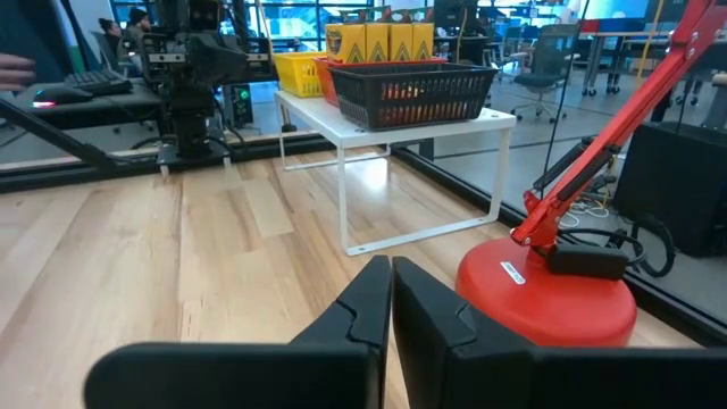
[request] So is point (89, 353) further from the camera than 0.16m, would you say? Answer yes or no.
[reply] yes
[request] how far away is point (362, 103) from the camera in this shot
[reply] roughly 0.352m
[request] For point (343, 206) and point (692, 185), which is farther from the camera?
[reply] point (692, 185)
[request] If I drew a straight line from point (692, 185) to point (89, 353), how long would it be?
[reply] roughly 2.425m
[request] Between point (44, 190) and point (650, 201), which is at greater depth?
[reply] point (650, 201)
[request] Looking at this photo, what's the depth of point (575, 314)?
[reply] roughly 0.285m
